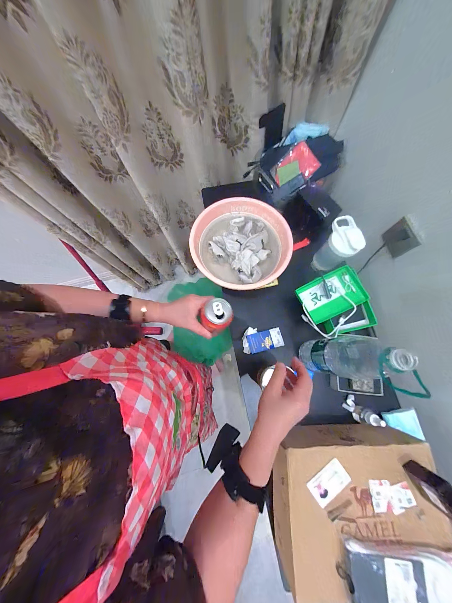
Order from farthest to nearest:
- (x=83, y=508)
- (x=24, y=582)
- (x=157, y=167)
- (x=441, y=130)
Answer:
(x=157, y=167) > (x=441, y=130) > (x=83, y=508) > (x=24, y=582)

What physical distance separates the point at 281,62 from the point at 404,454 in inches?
32.47

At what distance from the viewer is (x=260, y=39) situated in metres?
0.34

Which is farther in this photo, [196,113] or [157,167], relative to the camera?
[157,167]

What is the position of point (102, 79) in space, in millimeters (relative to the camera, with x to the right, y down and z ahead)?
(-230, -415, 357)

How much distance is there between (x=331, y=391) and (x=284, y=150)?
0.70 m

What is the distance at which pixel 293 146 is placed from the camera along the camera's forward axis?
546 millimetres

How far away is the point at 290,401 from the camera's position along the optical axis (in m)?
0.28

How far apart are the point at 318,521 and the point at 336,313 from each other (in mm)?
432

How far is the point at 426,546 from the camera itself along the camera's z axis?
0.34 meters

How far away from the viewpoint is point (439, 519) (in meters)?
0.35

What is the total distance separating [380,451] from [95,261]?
3.464 ft

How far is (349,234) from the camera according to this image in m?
0.46

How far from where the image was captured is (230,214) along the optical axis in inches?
23.93

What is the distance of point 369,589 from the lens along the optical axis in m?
0.33

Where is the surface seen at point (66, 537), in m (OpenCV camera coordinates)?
(-0.111, 0.164, 0.133)

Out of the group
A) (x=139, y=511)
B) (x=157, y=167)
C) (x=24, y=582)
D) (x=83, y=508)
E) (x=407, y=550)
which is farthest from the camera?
(x=157, y=167)

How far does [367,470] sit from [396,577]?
13.8cm

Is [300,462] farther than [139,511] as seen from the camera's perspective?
Yes

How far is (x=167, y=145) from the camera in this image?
0.57 metres

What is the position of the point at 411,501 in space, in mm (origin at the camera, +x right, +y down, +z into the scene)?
(354, 383, 367)

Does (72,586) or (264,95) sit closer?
(72,586)

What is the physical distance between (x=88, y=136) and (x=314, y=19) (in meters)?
0.53
